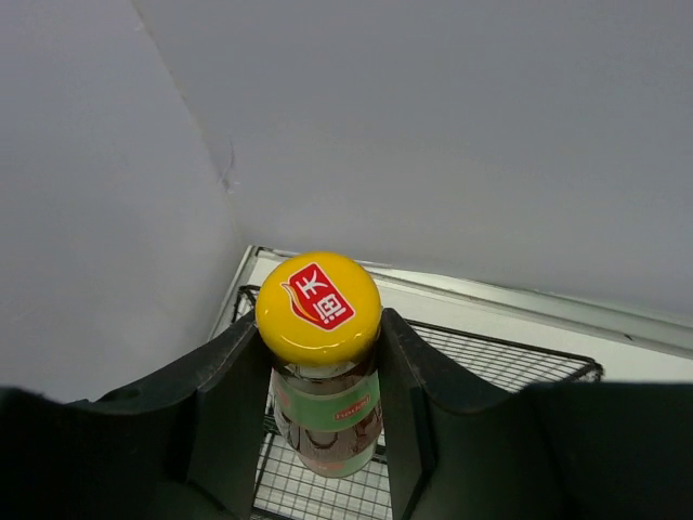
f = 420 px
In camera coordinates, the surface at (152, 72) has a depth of 387 millimetres.
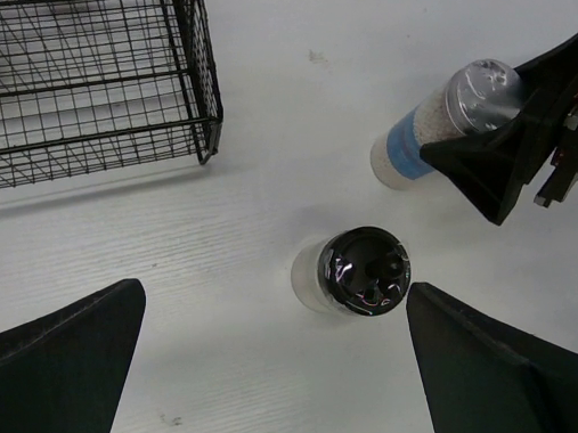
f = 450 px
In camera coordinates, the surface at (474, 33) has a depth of 490 millimetres.
